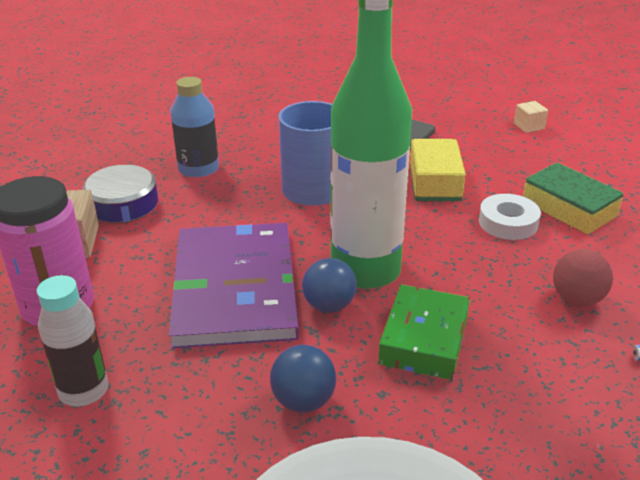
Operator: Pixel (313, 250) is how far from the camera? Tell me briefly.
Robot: It's roughly 845 millimetres from the lens.
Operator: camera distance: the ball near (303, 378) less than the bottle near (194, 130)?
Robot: Yes.
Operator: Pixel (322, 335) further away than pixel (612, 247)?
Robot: No.
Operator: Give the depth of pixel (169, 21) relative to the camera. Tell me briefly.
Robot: Its depth is about 1447 millimetres.
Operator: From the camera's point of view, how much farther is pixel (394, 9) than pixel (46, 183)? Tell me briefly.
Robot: I'd say 790 millimetres.
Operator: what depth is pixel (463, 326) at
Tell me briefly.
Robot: Looks like 703 millimetres.
